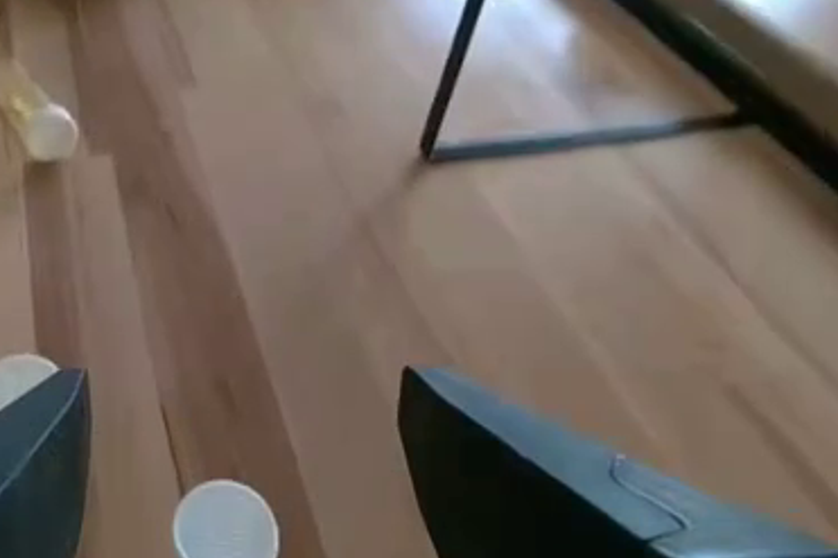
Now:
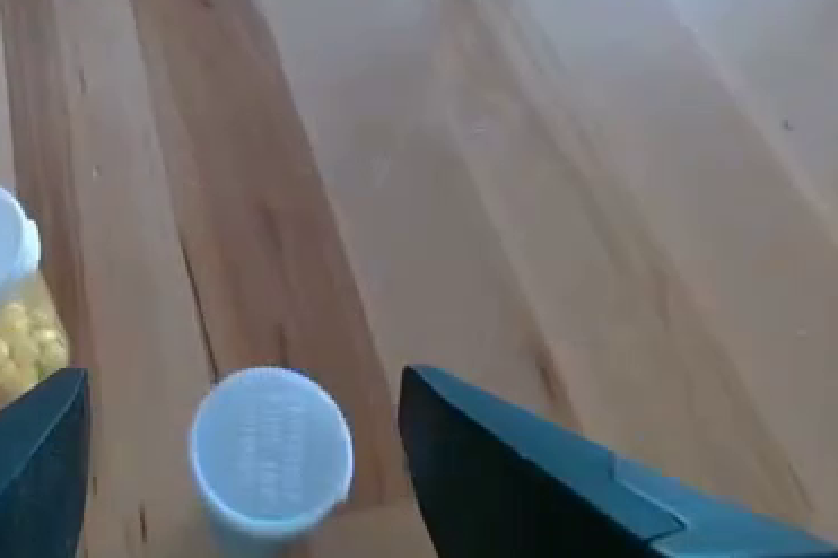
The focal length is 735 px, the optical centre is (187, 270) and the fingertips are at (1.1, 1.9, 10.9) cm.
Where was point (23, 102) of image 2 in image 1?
[43, 297]
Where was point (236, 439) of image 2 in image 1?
[205, 523]
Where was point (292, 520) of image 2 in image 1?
out of view
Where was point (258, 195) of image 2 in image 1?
[218, 373]
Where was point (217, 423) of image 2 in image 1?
[193, 512]
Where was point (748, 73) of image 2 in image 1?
[573, 294]
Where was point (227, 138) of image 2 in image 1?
[195, 329]
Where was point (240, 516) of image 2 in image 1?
out of view
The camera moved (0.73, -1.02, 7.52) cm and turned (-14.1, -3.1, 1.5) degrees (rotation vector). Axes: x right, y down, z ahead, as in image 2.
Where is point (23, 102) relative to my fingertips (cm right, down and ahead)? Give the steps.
Same point in image 1: (43, 297)
Lens distortion: small
Without the rotation = (43, 297) rotated by (14.1, 3.1, -1.5) degrees = (80, 118)
Shift in x = 80 - 23 = 57 px
Pixels from centre = 80 - 187 = -107 px
Depth = (focal length * move right - pixels from centre * move ahead) / shift = (735 * 0.73 - (-107) * 7.52) / 57 = (536.55 - (-804.64)) / 57 = 1341.19 / 57 = 23.5 cm
Right of the camera = (x - centre x) * depth / focal length = (23 - 187) * 23.5 / 735 = -5.2 cm
Down from the camera = (y - centre y) * depth / focal length = (102 - 270) * 23.5 / 735 = -5.4 cm
Offset = (right, down, depth) - fingertips = (-5.2, -5.4, 23.5) - (1.1, 1.9, 10.9) = (-6.3, -7.3, 12.6) cm
Would the fingertips close on that exact spot? no
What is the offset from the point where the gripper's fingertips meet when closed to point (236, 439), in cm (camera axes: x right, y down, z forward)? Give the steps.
Same point in image 1: (205, 523)
Lens distortion: small
Without the rotation = (205, 523) rotated by (14.1, 3.1, -1.5) degrees = (247, 332)
Shift in y = 332 - 439 = -107 px
Pixels from centre = 332 - 270 = 62 px
Depth = (focal length * move down - pixels from centre * move ahead) / shift = (735 * (-1.02) - 62 * 7.52) / (-107) = (-749.7 - 466.24) / (-107) = -1215.94 / (-107) = 11.4 cm
Right of the camera = (x - centre x) * depth / focal length = (236 - 187) * 11.4 / 735 = 0.8 cm
Down from the camera = (y - centre y) * depth / focal length = (439 - 270) * 11.4 / 735 = 2.6 cm
Offset = (right, down, depth) - fingertips = (0.8, 2.6, 11.4) - (1.1, 1.9, 10.9) = (-0.3, 0.7, 0.5) cm
Would the fingertips close on that exact spot? yes
